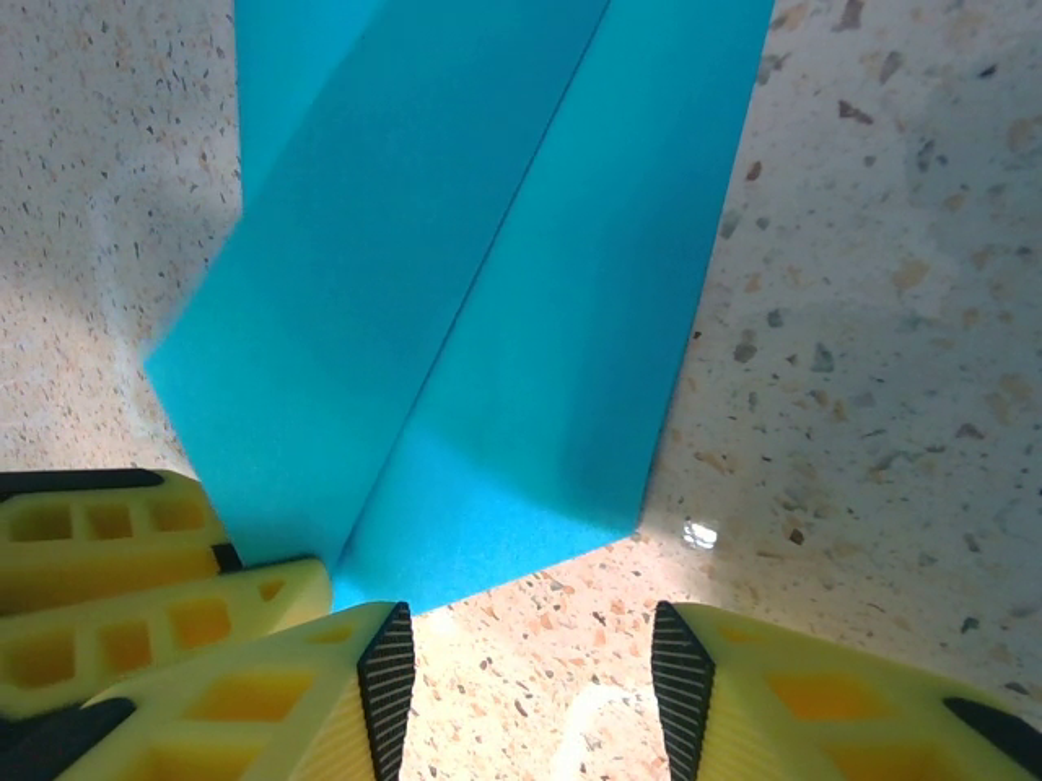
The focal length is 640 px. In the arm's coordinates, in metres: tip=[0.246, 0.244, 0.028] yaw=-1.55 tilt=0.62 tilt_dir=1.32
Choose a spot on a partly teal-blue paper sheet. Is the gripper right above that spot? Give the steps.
Partly teal-blue paper sheet: pixel (414, 375)
Spot straight below the gripper: (607, 562)
Offset right in the image ≈ -0.041 m
Offset up in the image ≈ 0.029 m
Image right, in the arm's axes = (cos(yaw), sin(yaw)) = (cos(-1.55), sin(-1.55)) = (0.021, -1.000)
Image up, in the arm's axes = (-sin(yaw), cos(yaw)) = (1.000, 0.021)
Move = offset right × image right + offset up × image up = -0.041 × (0.021, -1.000) + 0.029 × (1.000, 0.021) = (0.028, 0.042) m
Target = tip + move = (0.246, 0.244) + (0.028, 0.042) = (0.274, 0.286) m
Length of the move = √(0.028² + 0.042²) = 0.050 m
Lined up (within 0.02 m)? 0.050 ≥ 0.02, so no
